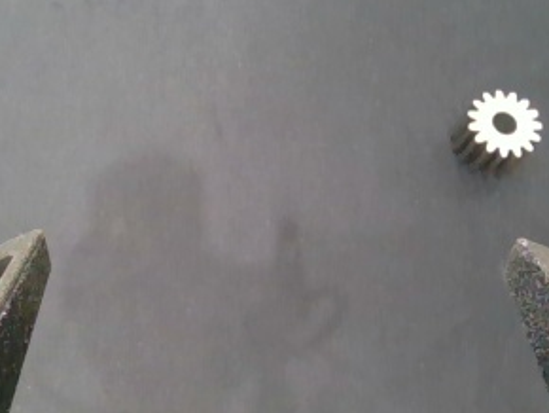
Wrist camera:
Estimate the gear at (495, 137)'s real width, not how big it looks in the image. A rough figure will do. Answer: 4 cm
